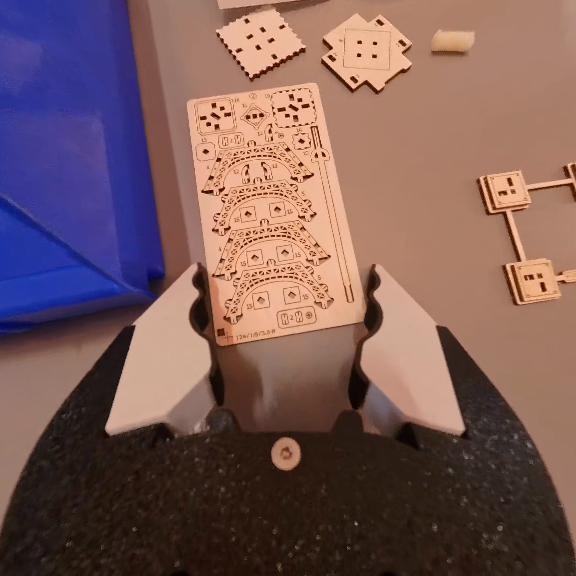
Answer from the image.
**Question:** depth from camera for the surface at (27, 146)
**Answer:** 0.061 meters.

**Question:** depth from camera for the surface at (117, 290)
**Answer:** 0.097 meters.

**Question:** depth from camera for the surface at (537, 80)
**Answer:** 0.171 meters.

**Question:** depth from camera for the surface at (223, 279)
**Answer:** 0.150 meters.

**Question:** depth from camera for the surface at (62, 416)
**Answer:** 0.060 meters.

